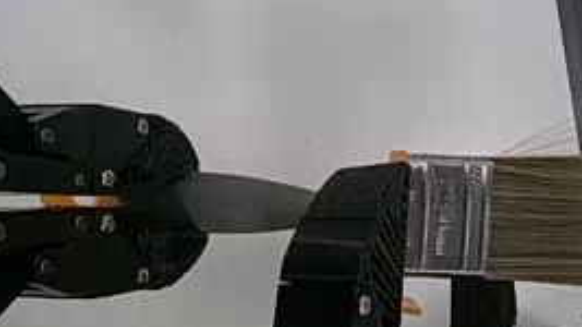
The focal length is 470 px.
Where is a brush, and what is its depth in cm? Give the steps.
Position in the image: (517, 219)
Endpoints: (510, 276), (512, 157)
Span in the image = sqrt((512 - 510)**2 + (276 - 157)**2) = 119 px
Actual span ~ 4.6 cm
Depth = focal length * actual span / span in the image = 470 * 4.6 / 119 = 18.2 cm
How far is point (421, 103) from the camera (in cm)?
39.6
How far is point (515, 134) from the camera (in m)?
0.448
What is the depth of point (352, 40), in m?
0.360
